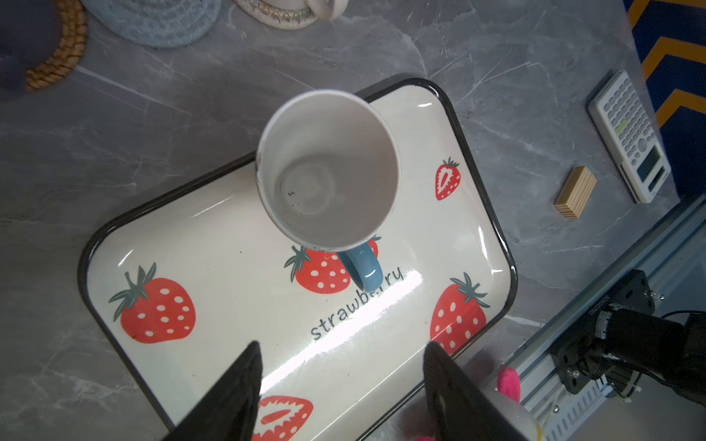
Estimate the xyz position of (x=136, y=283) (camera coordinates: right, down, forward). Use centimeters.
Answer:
(-16.4, 5.0, 19.6)

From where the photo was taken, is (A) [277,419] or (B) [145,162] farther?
(A) [277,419]

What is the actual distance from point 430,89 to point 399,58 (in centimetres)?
4.8

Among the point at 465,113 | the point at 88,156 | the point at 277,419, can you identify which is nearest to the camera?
the point at 88,156

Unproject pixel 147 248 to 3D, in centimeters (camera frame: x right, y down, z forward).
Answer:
(-15.6, 2.4, 19.7)

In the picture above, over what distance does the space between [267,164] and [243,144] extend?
10.6cm

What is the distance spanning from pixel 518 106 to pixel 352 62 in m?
0.221

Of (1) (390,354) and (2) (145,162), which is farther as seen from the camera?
(1) (390,354)

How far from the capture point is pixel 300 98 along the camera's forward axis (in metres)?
0.128

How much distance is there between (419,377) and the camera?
0.859 feet

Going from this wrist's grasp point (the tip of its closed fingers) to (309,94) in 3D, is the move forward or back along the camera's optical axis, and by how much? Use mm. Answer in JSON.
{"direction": "forward", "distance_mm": 36}

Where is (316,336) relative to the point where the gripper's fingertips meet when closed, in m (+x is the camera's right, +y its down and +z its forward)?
(-0.026, 0.057, 0.143)

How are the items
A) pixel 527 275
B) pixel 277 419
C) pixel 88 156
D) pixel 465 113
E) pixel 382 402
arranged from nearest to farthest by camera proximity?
pixel 88 156 < pixel 277 419 < pixel 382 402 < pixel 465 113 < pixel 527 275

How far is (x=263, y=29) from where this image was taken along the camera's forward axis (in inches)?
8.95

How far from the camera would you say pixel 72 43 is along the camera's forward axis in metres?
0.185

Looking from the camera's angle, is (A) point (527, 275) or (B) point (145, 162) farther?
(A) point (527, 275)

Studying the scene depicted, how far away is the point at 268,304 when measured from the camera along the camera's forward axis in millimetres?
225

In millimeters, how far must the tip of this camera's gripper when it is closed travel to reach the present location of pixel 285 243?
148

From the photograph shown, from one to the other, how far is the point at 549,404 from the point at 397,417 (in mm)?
223

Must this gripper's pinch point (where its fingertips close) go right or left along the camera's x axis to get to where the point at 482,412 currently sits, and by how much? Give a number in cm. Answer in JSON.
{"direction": "right", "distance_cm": 3.5}

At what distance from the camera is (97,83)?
7.62 inches

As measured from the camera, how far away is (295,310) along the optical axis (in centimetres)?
23.2

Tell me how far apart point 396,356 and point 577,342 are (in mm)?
265

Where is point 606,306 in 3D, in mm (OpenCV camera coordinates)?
(363, 117, 342)

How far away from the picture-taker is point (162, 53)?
20.5 centimetres

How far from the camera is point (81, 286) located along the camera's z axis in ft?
0.578

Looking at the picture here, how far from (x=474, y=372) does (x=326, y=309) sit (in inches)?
7.90
